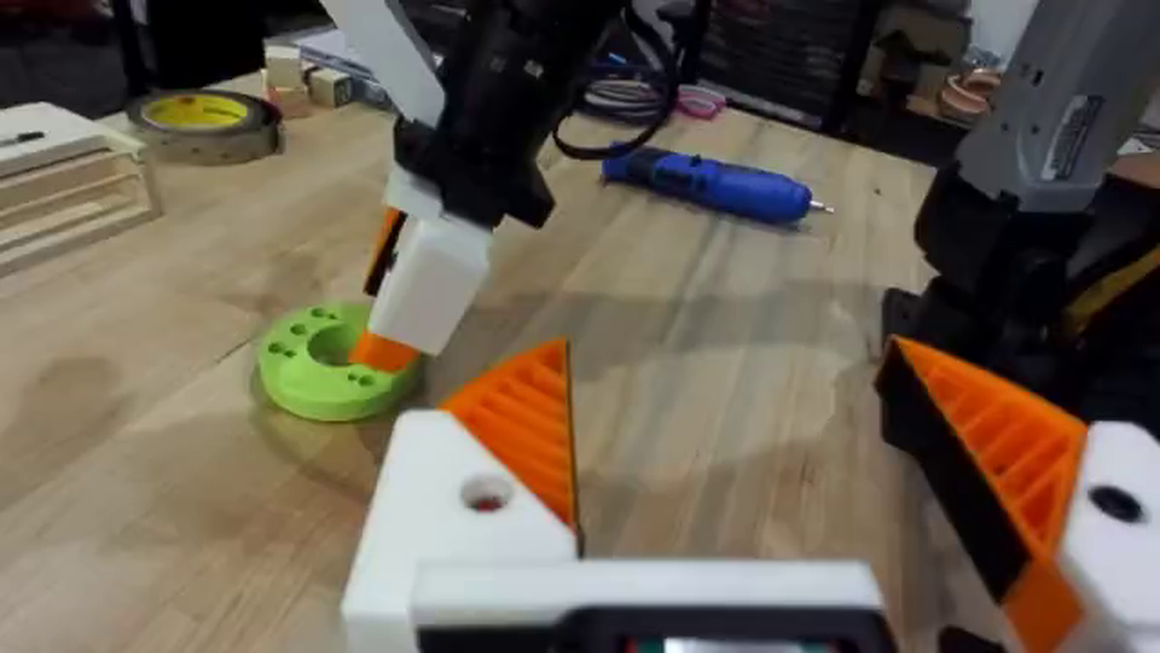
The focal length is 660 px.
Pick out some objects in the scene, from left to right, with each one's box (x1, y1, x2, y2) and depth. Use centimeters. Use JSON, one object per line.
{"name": "tape roll", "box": [125, 91, 283, 165], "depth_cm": 54.8}
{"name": "small wooden block", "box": [265, 45, 303, 87], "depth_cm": 62.7}
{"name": "small wooden block", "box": [266, 85, 312, 120], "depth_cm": 65.0}
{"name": "small wooden block", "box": [306, 67, 353, 109], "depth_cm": 68.2}
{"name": "blue electric screwdriver", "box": [602, 147, 834, 225], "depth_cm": 62.7}
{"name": "pink cable", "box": [678, 85, 727, 120], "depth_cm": 88.6}

